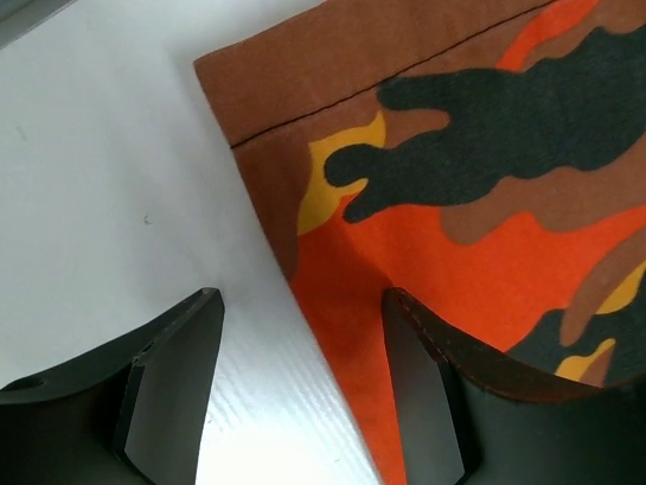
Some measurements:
Q1. How much distance separates the camera from pixel (641, 441)?
A1. 36 mm

Q2. Where along the depth axis is pixel (98, 174), counting from the camera?
A2. 144 mm

Q3. Ranking pixel (89, 71) and pixel (411, 393) by distance from the camera, which comes out farther?
A3. Pixel (89, 71)

Q4. How far is pixel (613, 248) from where the picture was taken?
A4. 160 mm

Q5. Which is farther from the spot the photo was taken from, pixel (85, 464) or pixel (314, 147)?
A5. Pixel (314, 147)

Q6. How far apart, point to point, are pixel (98, 174) and pixel (641, 441)?
A6. 149 mm

